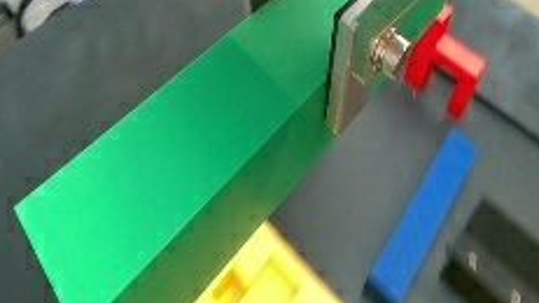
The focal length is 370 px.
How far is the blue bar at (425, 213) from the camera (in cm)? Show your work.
Actual span ≈ 19.7 cm
Opposite edges: (381, 297), (465, 138)
Apparent span = √((465 - 381)² + (297 - 138)²) = 180 px
Depth = focal length × actual span / apparent span = 370 × 19.7 / 180 = 40.5 cm
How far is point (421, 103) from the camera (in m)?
0.54
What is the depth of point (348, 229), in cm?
44.2
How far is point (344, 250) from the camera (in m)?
0.43
